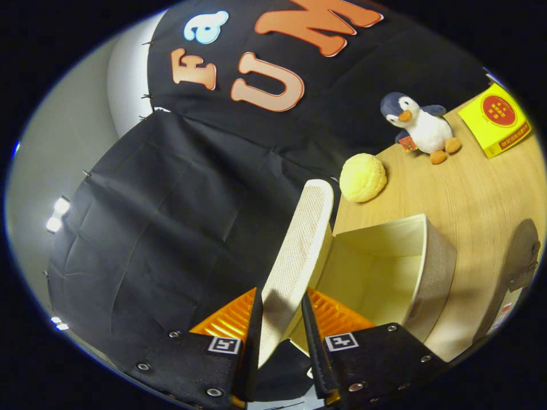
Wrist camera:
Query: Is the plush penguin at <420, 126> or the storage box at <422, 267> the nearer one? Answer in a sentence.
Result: Of the plush penguin at <420, 126> and the storage box at <422, 267>, nearest the camera position is the storage box.
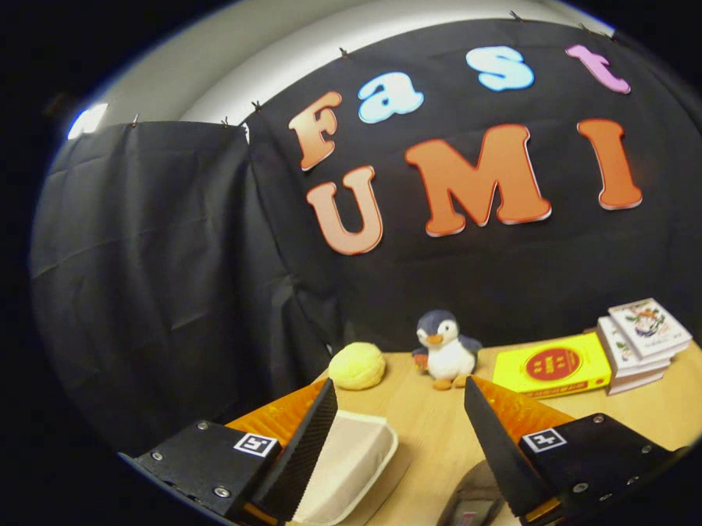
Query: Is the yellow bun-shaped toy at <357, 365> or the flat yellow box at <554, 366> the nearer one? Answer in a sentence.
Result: Of the yellow bun-shaped toy at <357, 365> and the flat yellow box at <554, 366>, nearest the camera position is the flat yellow box.
